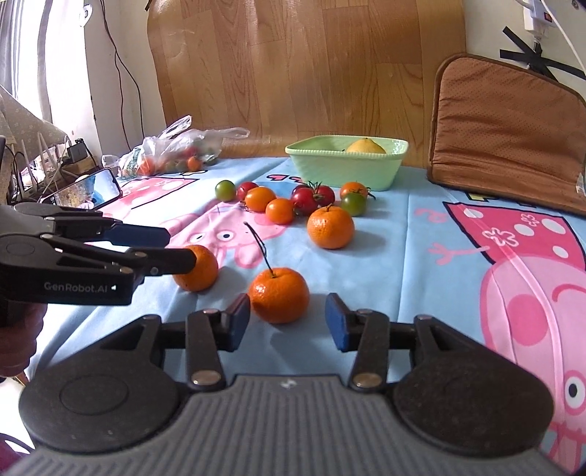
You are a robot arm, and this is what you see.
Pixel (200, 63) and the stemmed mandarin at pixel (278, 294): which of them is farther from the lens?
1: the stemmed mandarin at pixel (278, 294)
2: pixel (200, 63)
2
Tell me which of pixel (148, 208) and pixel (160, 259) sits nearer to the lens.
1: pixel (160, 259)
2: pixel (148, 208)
1
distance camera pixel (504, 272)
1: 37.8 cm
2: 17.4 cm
2
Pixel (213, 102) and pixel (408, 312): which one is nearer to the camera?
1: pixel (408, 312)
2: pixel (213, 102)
1
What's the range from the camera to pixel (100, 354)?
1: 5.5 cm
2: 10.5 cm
1
